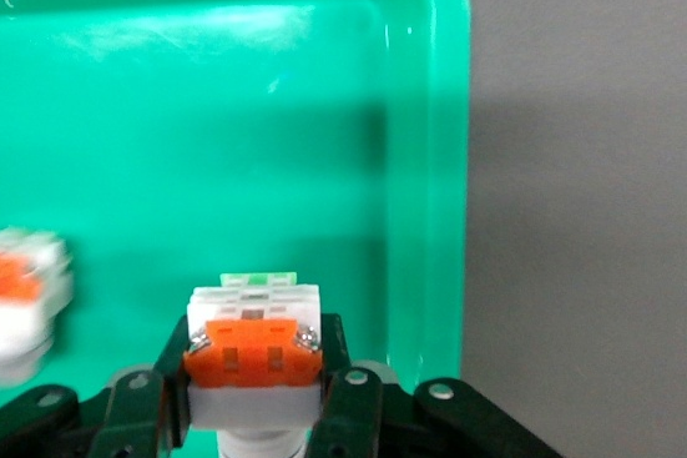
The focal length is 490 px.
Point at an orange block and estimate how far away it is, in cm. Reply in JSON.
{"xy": [251, 352], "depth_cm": 12.8}
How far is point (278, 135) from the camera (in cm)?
20.7
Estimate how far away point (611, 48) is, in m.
0.197
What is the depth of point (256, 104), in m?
0.203
